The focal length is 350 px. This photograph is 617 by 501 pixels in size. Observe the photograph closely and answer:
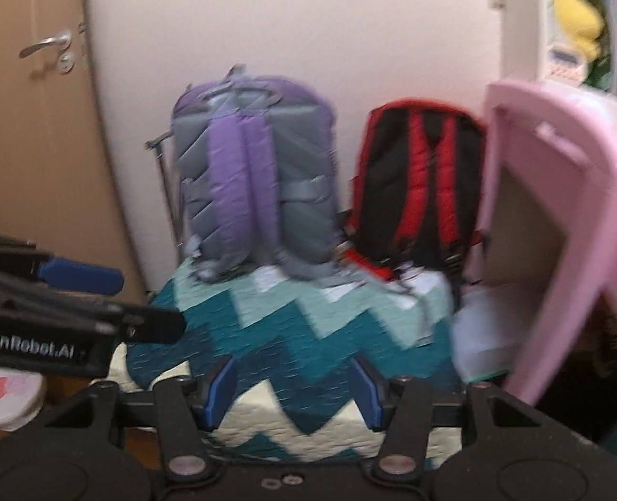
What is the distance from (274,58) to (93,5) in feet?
1.83

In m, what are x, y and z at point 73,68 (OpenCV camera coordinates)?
(-0.585, -0.481, 0.677)

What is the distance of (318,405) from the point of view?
0.50 metres

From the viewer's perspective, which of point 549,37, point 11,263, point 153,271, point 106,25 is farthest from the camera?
point 153,271

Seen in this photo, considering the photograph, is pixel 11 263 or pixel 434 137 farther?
pixel 434 137

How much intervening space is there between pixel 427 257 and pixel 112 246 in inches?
34.18

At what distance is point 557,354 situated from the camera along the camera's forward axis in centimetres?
34.1

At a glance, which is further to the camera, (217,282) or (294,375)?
(217,282)

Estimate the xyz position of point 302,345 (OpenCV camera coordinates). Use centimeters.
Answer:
(-0.9, 16.4, 60.2)

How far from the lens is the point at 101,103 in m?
0.82

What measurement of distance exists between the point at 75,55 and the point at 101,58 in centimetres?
9.5

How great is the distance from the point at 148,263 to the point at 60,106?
0.58m

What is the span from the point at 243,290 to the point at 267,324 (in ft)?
0.39

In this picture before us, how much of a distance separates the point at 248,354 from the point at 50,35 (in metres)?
0.93

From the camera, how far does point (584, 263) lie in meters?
0.29

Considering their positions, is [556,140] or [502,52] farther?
[502,52]

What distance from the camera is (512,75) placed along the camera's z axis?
22.03 inches

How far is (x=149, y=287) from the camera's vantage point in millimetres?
1142

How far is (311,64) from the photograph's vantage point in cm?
70.6

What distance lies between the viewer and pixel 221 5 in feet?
2.17

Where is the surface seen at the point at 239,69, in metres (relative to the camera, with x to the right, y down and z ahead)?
(-0.116, -0.317, 0.557)

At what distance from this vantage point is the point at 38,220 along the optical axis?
2.930 ft

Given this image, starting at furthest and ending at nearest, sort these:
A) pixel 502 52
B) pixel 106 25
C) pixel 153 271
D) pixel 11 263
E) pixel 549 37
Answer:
pixel 153 271, pixel 106 25, pixel 502 52, pixel 549 37, pixel 11 263
